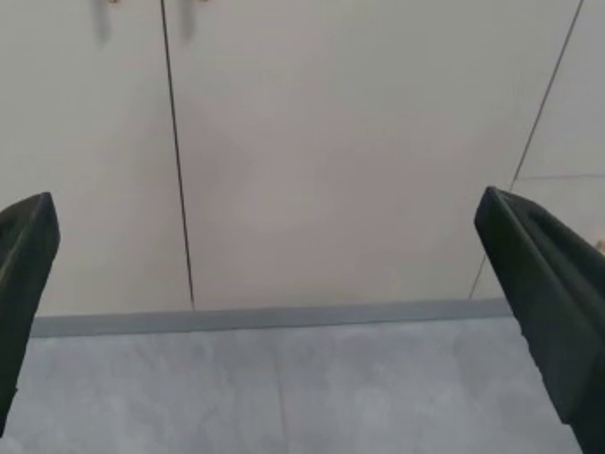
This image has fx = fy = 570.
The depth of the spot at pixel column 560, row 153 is seventy-five centimetres.
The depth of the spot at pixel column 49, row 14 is fifty-one centimetres.
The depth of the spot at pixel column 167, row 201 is sixty-nine centimetres.
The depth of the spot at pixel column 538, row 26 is sixty-two centimetres.
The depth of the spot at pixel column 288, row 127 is sixty-five centimetres.
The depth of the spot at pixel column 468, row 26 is sixty centimetres.
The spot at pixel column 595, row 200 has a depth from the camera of eighty-two centimetres.
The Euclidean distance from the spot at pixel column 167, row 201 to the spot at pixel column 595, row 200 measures fifty-eight centimetres.
